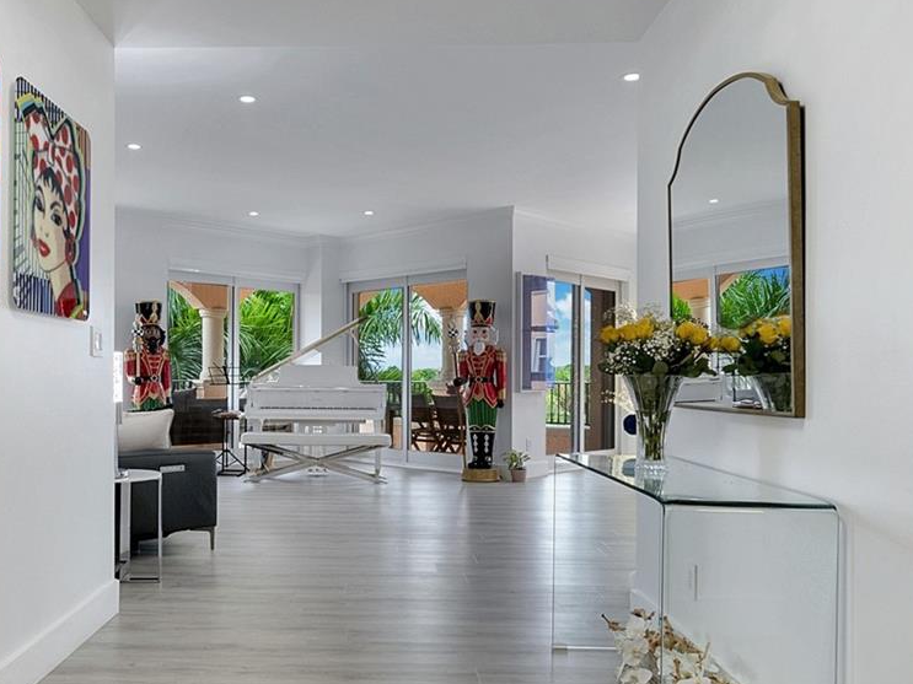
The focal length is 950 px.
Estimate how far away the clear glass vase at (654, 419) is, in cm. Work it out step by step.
Opposite edges: (651, 373), (635, 474)
Actual span ≈ 31.2 cm
Apparent span = √((651 − 635)² + (474 − 373)²) = 102 px
Distance from the camera = focal length × actual span ÷ apparent span = 950 × 31.2 ÷ 102 = 290.6 cm
